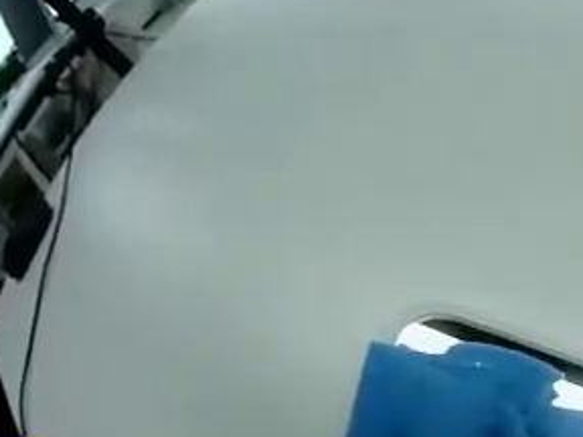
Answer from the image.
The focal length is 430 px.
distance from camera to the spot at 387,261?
0.174 m.
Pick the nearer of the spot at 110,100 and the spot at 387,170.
The spot at 387,170.
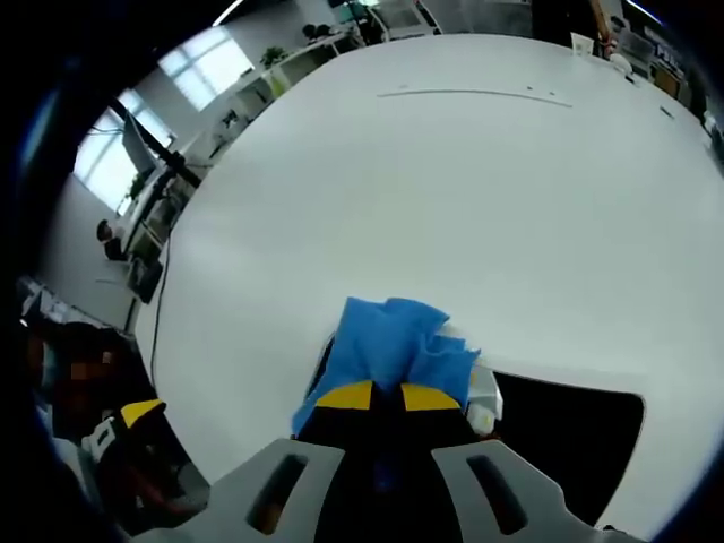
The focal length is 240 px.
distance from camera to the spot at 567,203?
0.141 m.
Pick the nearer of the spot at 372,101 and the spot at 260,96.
The spot at 372,101.
